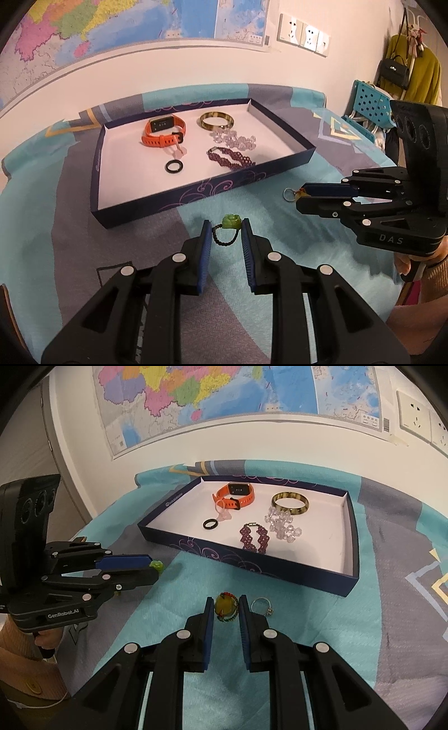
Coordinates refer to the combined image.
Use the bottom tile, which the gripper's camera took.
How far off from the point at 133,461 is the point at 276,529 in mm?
610

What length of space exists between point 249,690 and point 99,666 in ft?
0.53

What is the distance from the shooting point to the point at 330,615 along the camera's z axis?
129 mm

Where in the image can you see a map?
(224, 394)

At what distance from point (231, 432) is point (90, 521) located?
138.3 cm

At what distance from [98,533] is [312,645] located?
1.514 ft

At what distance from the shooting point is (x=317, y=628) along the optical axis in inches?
4.93

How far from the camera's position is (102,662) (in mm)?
126

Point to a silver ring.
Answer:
(261, 606)

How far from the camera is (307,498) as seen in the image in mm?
258

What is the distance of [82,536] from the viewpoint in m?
0.34

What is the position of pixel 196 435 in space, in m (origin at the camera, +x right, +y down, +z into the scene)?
(-0.073, -0.316, 0.350)

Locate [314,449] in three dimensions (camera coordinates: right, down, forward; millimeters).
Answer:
(178, -218, 255)

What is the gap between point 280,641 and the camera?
71mm

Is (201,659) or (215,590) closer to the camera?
(201,659)

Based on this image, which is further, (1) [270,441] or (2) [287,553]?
(1) [270,441]

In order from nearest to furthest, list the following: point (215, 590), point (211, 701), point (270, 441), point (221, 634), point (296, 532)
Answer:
point (211, 701) < point (221, 634) < point (215, 590) < point (296, 532) < point (270, 441)

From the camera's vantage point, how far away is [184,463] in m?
0.43

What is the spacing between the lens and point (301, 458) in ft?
0.93
